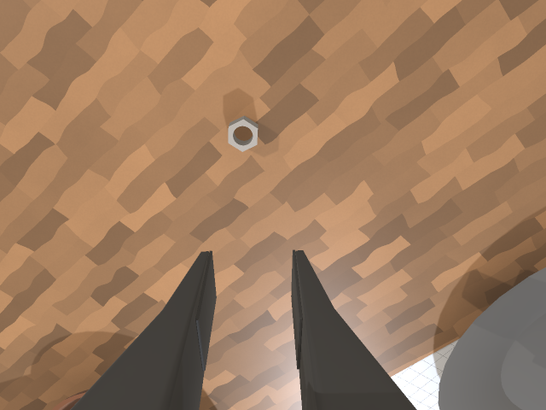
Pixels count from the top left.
Does the TCP fall short of the nut after 99 millimetres along its heading?
Answer:
no
whats the distance gripper tips -> pixel 56,287
Tell me briefly.
Answer:
Pixel 56,287 lies roughly 158 millimetres from the fingertips.
Is the gripper's aim off the nut by no more than 30 millimetres?
Answer:
yes
